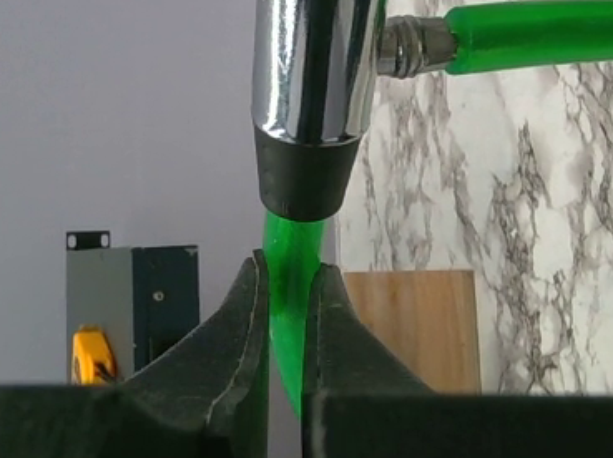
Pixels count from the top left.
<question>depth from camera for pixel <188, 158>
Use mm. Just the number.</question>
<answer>749</answer>
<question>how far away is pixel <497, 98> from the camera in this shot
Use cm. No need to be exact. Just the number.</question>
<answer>55</answer>
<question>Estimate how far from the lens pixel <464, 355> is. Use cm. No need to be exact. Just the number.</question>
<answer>58</answer>
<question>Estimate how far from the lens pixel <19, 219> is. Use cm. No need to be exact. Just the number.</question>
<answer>66</answer>
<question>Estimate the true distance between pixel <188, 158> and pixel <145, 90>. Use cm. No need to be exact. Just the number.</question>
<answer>9</answer>
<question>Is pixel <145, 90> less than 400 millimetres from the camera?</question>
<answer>No</answer>
